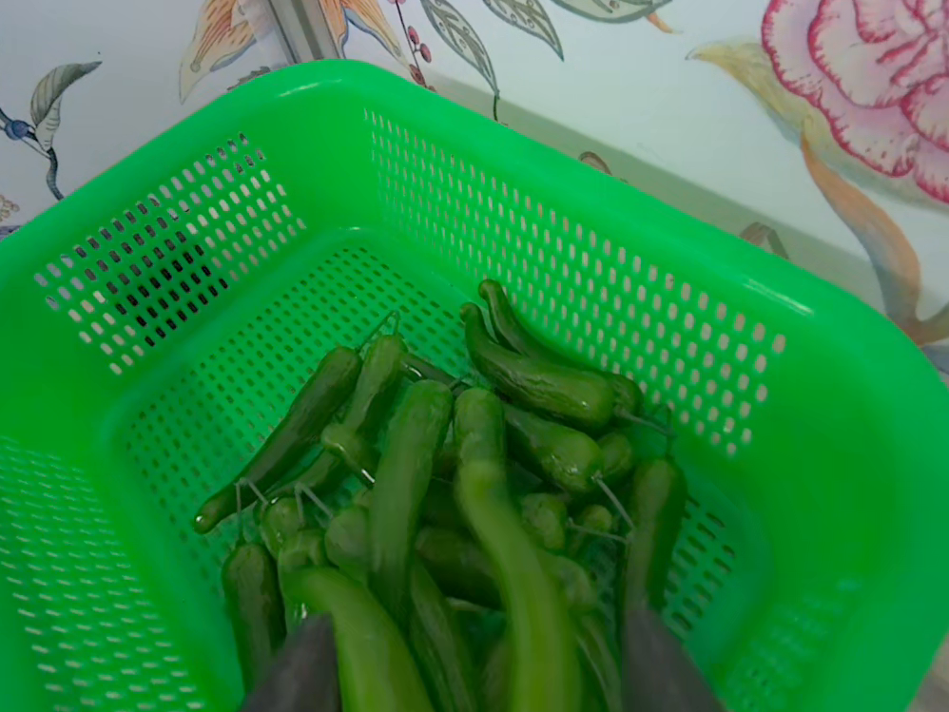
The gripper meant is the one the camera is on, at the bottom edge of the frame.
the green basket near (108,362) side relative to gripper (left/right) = left
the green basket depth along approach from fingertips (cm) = 22.9
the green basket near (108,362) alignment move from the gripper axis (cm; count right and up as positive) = (-20.0, -9.5)
